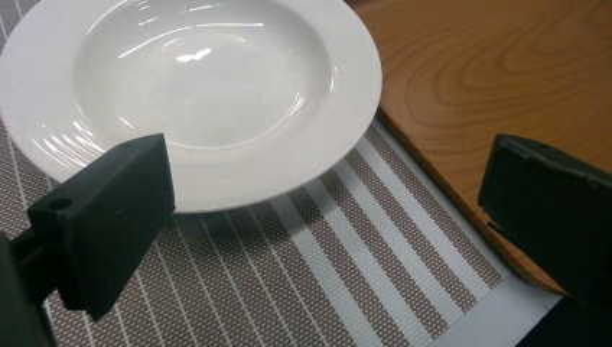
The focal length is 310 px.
What's the camera's distance to the point at x=562, y=310?
=> Approximately 170mm
In this picture, how far from the camera is the plate at pixel x=195, y=80?
=> Approximately 209mm
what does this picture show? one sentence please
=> it shows an empty white plate on a striped placemat beside a brown wood-grain surface, seen between two dark gripper fingers.
Estimate the distance that separates the plate at pixel x=195, y=80 and the point at x=127, y=246.
=> Approximately 164mm
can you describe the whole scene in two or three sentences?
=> a shiny white plate with a wide rim sits empty on a brown and white striped placemat. to the right there's a flat brown surface with a wood grain look. two dark gripper fingers poke into view from the left and right edges.
Which is more close to camera, the point at x=530, y=221 or the point at x=59, y=41?
=> The point at x=530, y=221
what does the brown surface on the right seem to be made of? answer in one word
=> wood
